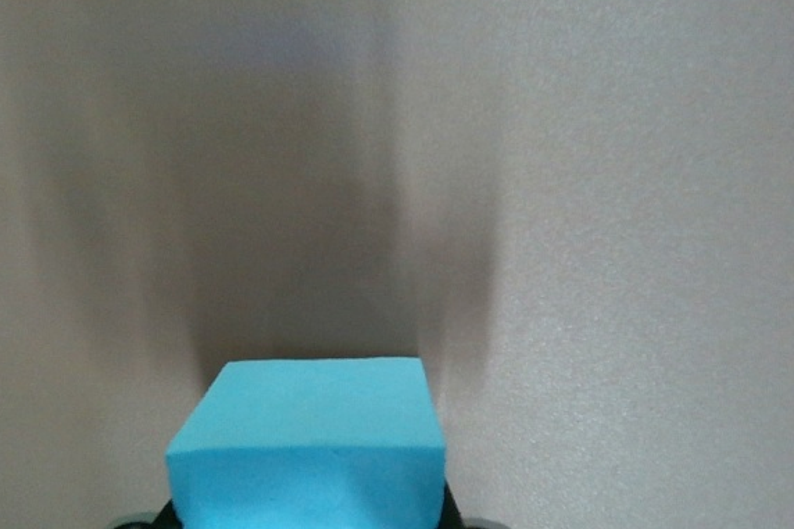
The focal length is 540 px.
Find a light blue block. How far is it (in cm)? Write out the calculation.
Pixel: (308, 463)
Endpoints: (172, 493), (442, 493)
Size in the image = 442 - 172 = 270 px
Actual size ≈ 5.9 cm
Depth = focal length * actual size / size in the image = 540 * 5.9 / 270 = 11.8 cm
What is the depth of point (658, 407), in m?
0.163
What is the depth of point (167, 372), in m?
0.185
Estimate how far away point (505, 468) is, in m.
0.176
